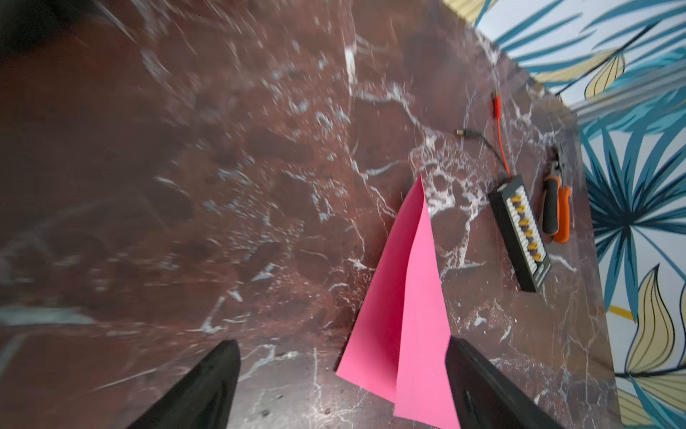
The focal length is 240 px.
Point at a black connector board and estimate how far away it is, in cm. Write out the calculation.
Position in the image: (511, 206)
Edge pixels: (504, 184), (539, 286)
Size in pixels = √((539 - 504)² + (286 - 184)²) = 108 px
Actual size ≈ 14.5 cm
Distance from the camera = focal length · actual size / size in pixels = 240 · 14.5 / 108 = 32.2 cm
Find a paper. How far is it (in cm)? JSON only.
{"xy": [377, 356], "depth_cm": 20.4}
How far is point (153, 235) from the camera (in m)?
0.140
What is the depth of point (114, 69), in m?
0.141
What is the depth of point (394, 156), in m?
0.248
